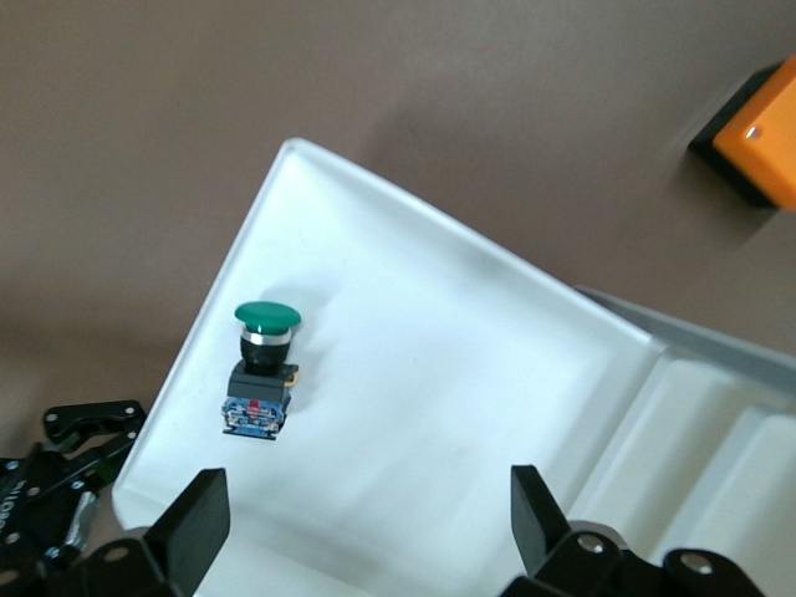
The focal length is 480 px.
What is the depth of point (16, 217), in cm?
39.4
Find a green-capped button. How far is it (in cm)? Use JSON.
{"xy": [264, 317], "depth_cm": 26.1}
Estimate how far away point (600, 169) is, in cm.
37.3
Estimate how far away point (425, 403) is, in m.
0.304
